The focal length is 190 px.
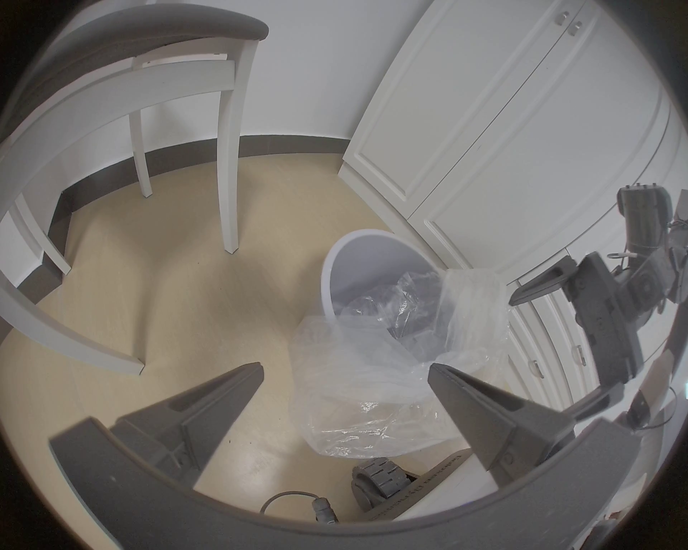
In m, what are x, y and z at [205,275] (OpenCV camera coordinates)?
(-0.309, 0.002, 0.357)

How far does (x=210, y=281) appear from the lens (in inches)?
14.00

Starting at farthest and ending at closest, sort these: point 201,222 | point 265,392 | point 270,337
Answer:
point 201,222 → point 270,337 → point 265,392

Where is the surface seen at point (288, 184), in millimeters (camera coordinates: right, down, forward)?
(-206, -339, 634)

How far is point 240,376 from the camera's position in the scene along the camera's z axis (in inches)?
2.82

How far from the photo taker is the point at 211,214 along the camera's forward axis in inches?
17.20

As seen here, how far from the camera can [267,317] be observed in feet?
1.235

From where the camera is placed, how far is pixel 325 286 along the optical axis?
19.0cm

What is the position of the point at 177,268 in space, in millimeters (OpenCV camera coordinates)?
(-379, -15, 333)

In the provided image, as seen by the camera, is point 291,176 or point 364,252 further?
point 291,176

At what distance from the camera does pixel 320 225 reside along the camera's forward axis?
586mm

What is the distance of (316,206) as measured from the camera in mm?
629

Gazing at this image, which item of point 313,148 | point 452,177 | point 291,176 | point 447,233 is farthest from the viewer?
point 313,148

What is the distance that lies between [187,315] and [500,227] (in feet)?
2.733

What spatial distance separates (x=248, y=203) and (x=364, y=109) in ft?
2.631

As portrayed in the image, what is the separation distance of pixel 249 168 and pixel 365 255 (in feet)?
2.012

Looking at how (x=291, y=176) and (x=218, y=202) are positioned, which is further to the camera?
(x=291, y=176)

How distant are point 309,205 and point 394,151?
36.5 centimetres

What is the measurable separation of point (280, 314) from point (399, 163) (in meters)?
0.621

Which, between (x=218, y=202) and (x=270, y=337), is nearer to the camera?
(x=270, y=337)

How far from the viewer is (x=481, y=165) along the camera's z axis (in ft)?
1.343

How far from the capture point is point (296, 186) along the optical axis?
2.112 feet

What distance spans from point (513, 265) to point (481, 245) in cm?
12.1
